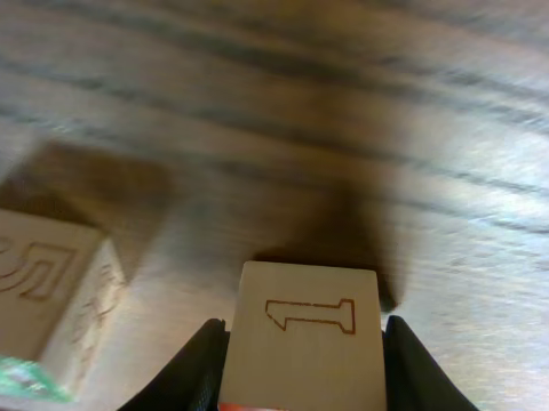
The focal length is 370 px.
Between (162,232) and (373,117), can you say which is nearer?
(373,117)

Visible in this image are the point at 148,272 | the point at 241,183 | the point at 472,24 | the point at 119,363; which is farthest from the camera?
the point at 119,363

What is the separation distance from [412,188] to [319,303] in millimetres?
32

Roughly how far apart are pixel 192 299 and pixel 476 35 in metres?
0.092

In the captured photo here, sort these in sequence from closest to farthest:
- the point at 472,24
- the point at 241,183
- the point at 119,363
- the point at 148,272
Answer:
the point at 472,24
the point at 241,183
the point at 148,272
the point at 119,363

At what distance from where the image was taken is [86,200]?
0.080 m

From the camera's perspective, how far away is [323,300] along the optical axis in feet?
0.263

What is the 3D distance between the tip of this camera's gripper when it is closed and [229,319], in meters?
0.024

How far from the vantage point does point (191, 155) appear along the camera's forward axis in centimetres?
6.7

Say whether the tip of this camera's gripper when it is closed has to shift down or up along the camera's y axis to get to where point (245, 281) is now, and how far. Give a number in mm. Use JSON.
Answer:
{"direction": "up", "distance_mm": 18}

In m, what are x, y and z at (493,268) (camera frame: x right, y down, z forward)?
(0.047, 0.014, 0.079)

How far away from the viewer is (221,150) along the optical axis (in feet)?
0.214

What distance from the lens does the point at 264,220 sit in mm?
77

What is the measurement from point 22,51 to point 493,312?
11.1 centimetres

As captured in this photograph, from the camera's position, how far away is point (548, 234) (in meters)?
0.069

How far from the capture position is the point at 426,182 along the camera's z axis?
0.064 meters

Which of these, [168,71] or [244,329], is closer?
[168,71]

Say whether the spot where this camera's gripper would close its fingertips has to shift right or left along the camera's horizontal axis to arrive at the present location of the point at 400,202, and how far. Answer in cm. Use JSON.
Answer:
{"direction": "right", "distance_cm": 2.2}

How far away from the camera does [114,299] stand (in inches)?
3.93

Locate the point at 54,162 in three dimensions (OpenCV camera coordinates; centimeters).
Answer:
(-4.3, -0.8, 7.3)

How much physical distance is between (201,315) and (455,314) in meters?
0.072

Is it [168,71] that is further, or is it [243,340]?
[243,340]

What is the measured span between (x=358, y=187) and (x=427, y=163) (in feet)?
0.040

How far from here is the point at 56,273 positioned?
0.078 meters

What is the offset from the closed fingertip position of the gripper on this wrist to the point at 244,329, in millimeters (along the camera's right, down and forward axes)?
(-8, -9, -18)

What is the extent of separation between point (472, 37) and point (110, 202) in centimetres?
7.2

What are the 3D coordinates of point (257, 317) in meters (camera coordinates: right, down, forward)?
(-0.003, 0.024, 0.078)
